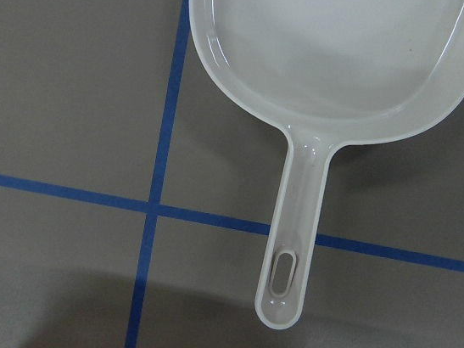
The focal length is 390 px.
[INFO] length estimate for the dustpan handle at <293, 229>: 13 cm
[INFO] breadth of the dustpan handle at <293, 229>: 3 cm
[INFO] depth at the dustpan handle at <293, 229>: 28 cm
